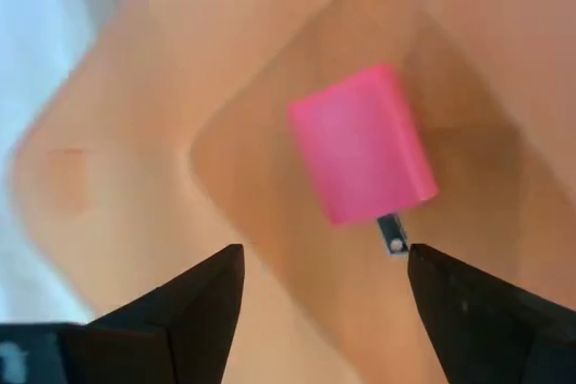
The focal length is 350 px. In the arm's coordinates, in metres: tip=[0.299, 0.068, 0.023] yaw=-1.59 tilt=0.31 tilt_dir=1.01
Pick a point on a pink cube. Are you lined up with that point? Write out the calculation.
Pink cube: pixel (360, 144)
Going straight down, the gripper lands at: (345, 232)
Error right in the picture ≈ 0.009 m
Error up in the picture ≈ 0.036 m
Picture right, in the arm's axes = (cos(yaw), sin(yaw)) = (cos(-1.59), sin(-1.59)) = (-0.019, -1.000)
Picture up, in the arm's axes = (-sin(yaw), cos(yaw)) = (1.000, -0.019)
Move = error right × picture right + error up × picture up = 0.009 × (-0.019, -1.000) + 0.036 × (1.000, -0.019) = (0.036, -0.010) m
Goal = tip + move = (0.299, 0.068) + (0.036, -0.010) = (0.335, 0.058) m
Distance to move = √(0.036² + (-0.010)²) = 0.037 m
Lined up (within 0.02 m)? 0.037 ≥ 0.02, so no
